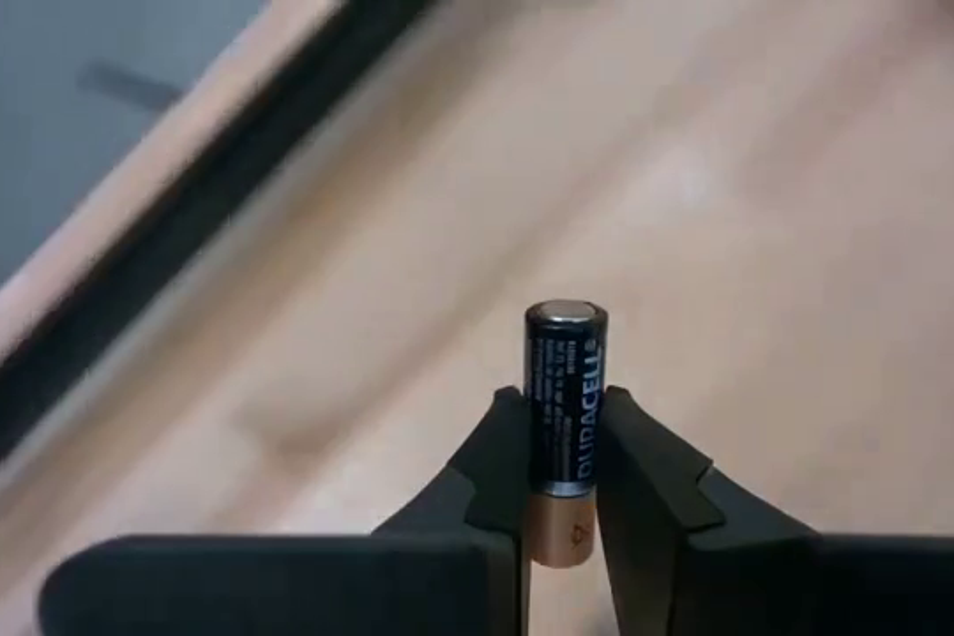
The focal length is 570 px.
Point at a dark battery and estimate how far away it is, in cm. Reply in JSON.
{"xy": [566, 324], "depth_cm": 8.8}
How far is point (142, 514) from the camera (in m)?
0.24
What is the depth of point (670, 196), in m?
0.23
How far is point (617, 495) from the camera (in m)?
0.08
